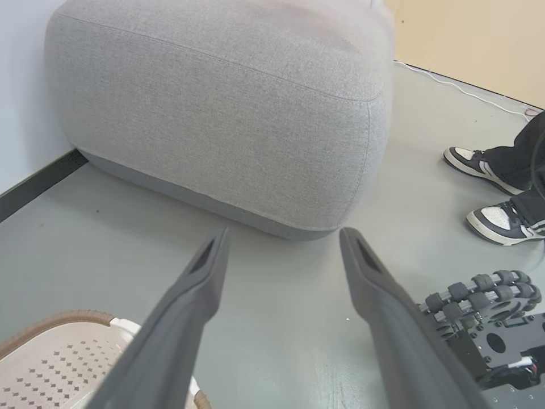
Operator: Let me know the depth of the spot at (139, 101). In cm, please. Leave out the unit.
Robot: 40.5
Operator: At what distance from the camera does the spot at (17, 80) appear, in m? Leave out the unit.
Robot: 0.456
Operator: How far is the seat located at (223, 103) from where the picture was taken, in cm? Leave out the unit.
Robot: 36.6
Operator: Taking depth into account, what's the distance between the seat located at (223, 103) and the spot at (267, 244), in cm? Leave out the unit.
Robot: 30.1
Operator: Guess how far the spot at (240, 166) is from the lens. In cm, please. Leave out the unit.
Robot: 41.2
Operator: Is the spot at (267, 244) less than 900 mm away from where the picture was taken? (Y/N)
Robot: Y
